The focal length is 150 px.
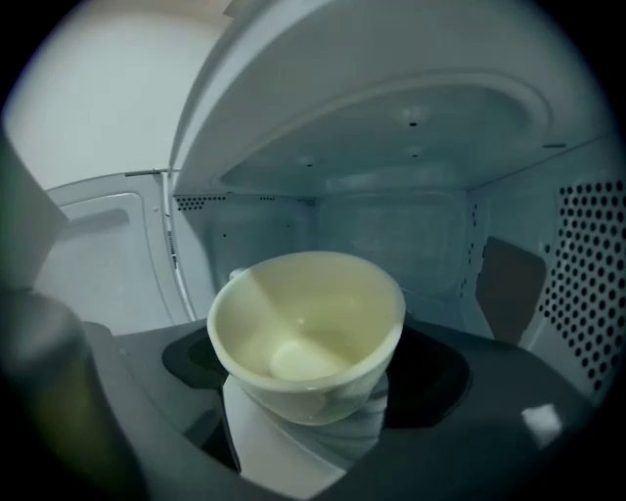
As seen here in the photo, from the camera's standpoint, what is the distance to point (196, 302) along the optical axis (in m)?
0.169

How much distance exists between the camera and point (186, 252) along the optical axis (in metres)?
0.157

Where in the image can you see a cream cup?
(307,329)

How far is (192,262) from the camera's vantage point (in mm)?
164

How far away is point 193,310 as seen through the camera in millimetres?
165

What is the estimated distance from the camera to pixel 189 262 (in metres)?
0.161

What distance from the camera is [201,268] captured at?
17.4 centimetres
